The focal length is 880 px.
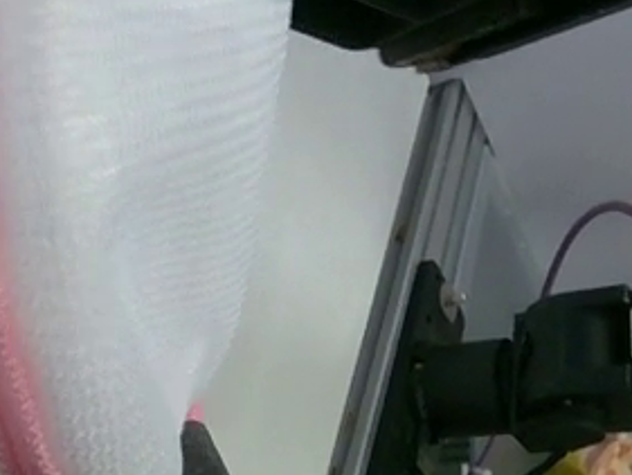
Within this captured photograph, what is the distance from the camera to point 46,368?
0.07 metres

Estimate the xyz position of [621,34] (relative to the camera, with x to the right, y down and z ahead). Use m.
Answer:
(0.229, -0.151, 0.725)

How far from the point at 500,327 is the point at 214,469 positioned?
0.69 m

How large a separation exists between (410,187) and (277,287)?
0.22m

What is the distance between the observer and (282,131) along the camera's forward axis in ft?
1.67

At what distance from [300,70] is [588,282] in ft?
1.58

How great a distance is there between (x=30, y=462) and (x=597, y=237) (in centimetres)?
84.2

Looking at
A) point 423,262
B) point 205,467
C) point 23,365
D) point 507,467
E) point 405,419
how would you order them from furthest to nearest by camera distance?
point 507,467, point 423,262, point 405,419, point 205,467, point 23,365

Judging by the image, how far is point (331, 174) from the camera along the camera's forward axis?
0.56 metres

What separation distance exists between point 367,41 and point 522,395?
335 millimetres

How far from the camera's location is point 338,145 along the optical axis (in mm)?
572

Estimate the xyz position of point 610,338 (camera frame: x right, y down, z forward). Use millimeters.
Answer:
(163, 58, 516)

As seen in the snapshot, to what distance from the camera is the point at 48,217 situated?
7.7cm

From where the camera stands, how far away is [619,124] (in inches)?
30.73

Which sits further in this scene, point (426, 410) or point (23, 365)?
point (426, 410)

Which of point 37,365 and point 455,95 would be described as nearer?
point 37,365

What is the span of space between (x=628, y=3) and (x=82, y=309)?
0.17m

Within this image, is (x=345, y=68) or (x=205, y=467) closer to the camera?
(x=205, y=467)

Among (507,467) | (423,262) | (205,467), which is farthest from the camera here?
(507,467)

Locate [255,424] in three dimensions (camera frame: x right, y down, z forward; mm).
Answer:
(-30, 93, 433)

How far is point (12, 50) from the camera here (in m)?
0.07

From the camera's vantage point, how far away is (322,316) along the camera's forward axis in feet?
1.69

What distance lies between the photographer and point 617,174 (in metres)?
0.81
